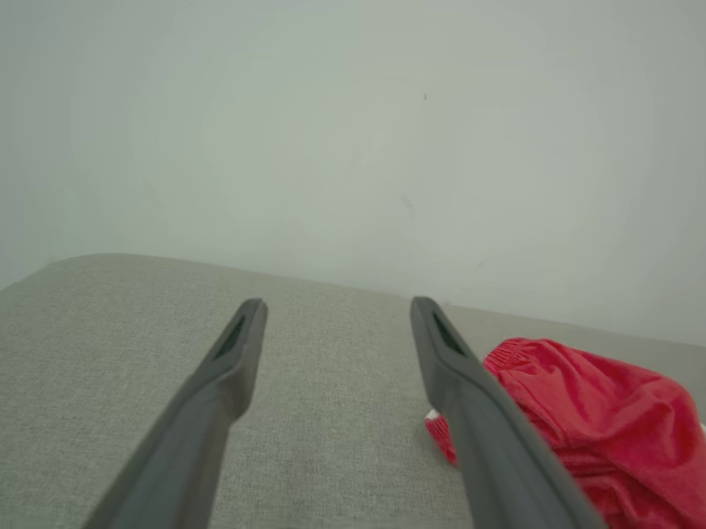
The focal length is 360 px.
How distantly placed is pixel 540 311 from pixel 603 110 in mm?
350

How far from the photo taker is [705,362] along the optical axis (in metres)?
0.472

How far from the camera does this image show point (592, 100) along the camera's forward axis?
561 mm

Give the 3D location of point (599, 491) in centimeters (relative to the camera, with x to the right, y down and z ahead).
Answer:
(12.4, 11.4, 17.7)

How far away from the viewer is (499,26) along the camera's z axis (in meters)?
0.516

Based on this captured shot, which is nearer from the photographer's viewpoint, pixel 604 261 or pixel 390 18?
pixel 390 18

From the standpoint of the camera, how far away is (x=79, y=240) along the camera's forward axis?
0.594 meters

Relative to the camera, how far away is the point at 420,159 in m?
0.577

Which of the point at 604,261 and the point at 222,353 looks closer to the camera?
the point at 222,353

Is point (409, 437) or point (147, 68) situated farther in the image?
point (147, 68)

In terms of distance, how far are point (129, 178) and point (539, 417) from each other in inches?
24.77

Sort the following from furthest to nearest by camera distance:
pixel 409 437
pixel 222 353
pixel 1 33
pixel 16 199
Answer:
1. pixel 16 199
2. pixel 1 33
3. pixel 409 437
4. pixel 222 353

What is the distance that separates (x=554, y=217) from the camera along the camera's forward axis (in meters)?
0.627

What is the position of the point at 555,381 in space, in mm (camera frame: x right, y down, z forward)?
(119, 70, 215)

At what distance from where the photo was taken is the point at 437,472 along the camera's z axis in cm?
21.7

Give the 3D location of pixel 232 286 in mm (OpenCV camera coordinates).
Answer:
(-132, 24, 380)

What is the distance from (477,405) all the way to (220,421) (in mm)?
51

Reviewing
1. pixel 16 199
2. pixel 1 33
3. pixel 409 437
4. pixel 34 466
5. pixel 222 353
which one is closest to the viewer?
pixel 222 353

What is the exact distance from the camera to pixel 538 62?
1.760 feet

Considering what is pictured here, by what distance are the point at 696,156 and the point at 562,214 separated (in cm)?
22.8

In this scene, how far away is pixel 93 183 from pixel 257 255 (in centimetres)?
29.0

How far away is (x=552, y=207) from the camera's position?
2.033 feet

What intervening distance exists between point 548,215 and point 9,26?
87.4cm
